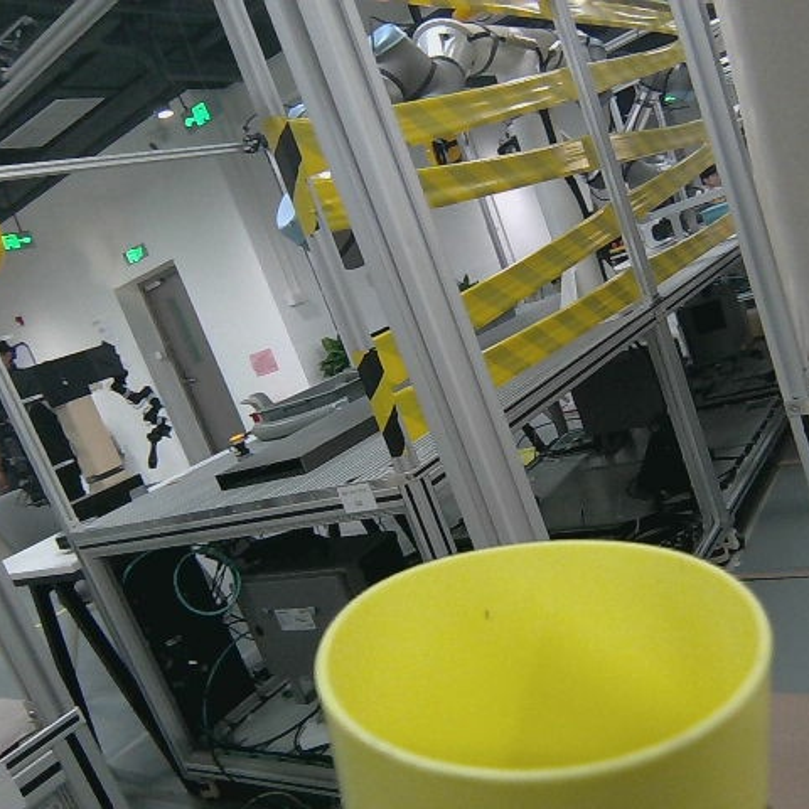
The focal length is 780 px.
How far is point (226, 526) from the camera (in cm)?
161.9
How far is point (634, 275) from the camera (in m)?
2.230
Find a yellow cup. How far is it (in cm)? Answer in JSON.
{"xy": [536, 675], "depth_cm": 16.4}
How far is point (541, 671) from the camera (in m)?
0.164
